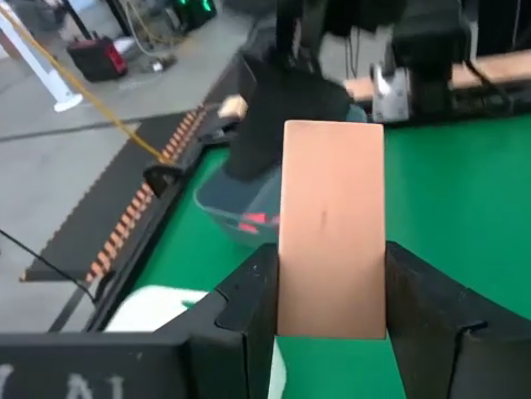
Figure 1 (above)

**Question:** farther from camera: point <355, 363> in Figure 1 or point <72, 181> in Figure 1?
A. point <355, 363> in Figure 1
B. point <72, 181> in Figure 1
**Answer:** B

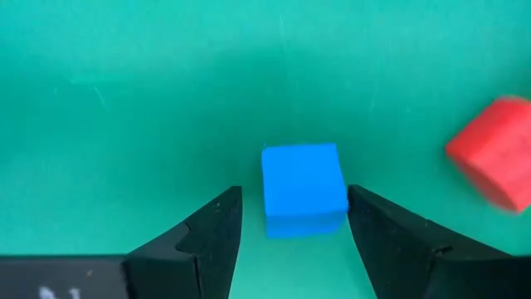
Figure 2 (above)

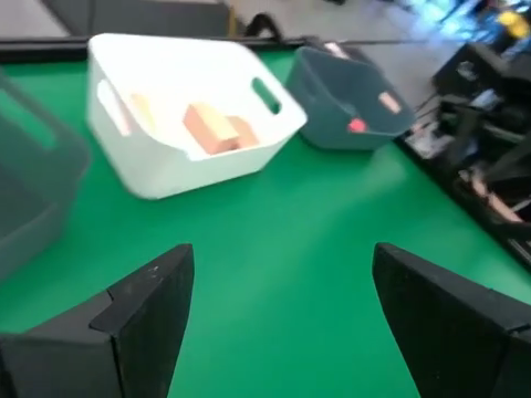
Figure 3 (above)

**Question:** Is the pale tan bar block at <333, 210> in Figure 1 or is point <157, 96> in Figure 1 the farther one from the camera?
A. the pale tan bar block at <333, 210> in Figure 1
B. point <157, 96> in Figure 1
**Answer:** B

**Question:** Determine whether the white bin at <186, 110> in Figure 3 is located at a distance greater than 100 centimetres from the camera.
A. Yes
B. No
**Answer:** B

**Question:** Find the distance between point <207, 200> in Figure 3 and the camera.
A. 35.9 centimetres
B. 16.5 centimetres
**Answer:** A

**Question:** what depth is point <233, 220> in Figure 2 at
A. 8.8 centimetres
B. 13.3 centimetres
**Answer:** A

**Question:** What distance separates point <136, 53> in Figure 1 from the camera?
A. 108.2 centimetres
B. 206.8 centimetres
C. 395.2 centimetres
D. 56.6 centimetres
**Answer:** C

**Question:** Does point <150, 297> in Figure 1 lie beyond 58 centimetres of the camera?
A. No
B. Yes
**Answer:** A

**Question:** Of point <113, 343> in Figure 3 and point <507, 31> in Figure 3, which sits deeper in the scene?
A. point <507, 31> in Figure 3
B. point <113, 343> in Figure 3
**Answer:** A

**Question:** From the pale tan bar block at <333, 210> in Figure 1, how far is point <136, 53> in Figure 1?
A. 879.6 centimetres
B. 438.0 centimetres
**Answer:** B

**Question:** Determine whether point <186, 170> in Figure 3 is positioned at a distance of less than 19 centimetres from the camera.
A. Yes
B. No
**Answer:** B

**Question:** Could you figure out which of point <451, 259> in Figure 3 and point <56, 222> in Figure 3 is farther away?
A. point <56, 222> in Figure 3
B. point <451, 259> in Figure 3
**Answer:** B

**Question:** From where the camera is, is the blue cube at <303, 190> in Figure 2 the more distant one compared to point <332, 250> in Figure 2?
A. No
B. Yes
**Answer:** A

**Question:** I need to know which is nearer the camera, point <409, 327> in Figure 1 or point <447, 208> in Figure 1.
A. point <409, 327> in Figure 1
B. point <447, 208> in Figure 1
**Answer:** A

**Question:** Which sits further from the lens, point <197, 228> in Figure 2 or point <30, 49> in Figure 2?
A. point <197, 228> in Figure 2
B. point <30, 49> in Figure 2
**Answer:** B

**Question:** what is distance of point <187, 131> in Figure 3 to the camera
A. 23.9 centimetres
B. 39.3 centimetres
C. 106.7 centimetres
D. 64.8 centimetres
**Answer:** B

